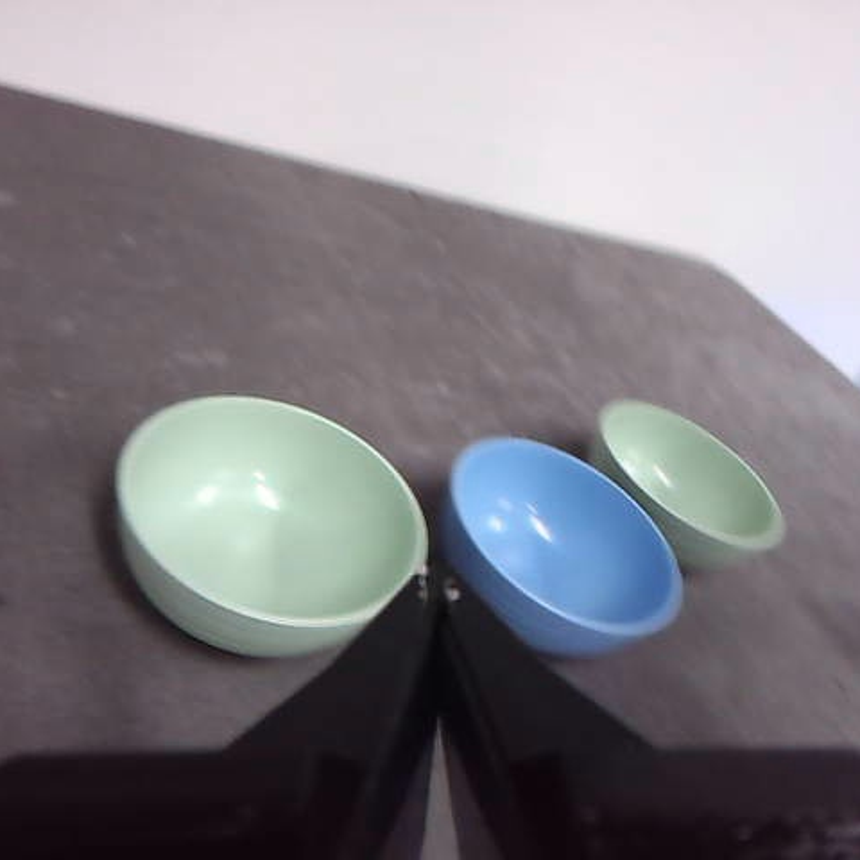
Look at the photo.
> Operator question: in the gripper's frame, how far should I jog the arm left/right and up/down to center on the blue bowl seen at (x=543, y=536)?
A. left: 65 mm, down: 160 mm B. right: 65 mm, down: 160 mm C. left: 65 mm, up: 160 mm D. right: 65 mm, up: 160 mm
B
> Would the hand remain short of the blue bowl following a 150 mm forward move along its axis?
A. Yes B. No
A
